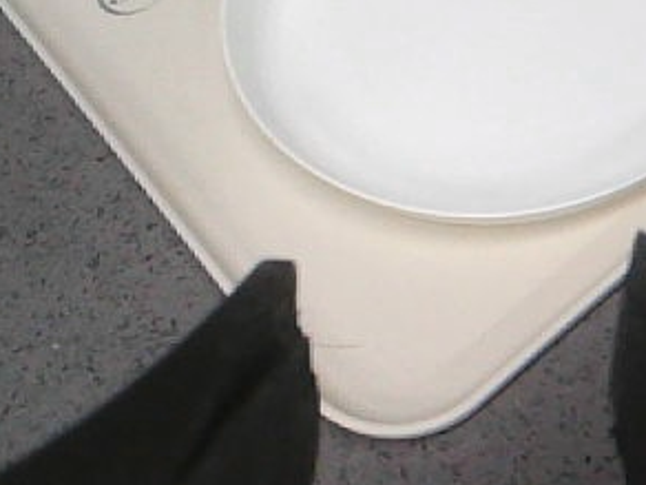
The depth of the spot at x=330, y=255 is 33.4cm.
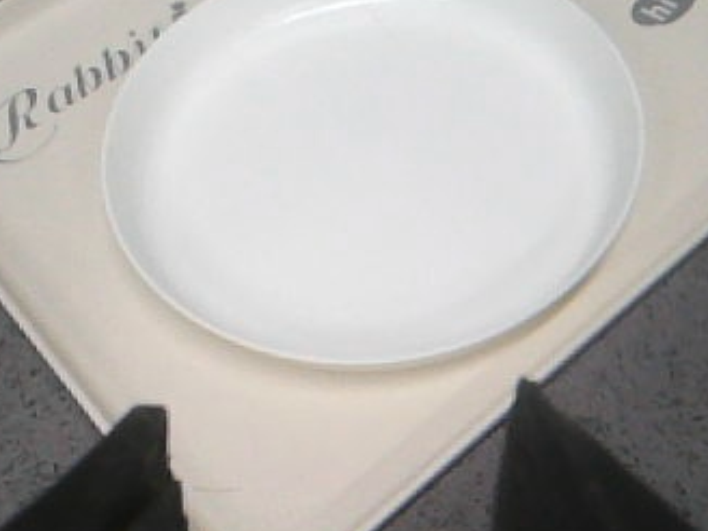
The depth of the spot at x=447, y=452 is 30.7cm.
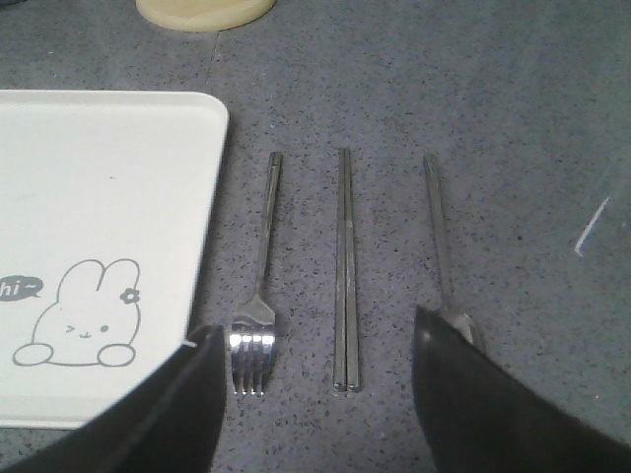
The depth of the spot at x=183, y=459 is 8.3cm.
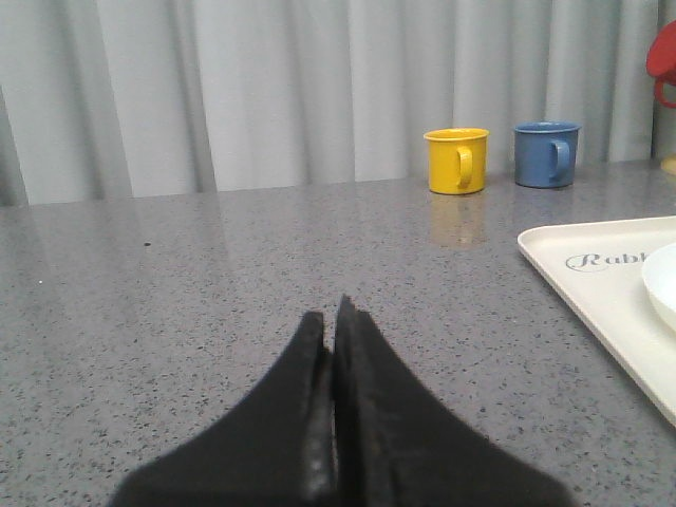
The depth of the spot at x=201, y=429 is 25.3cm.
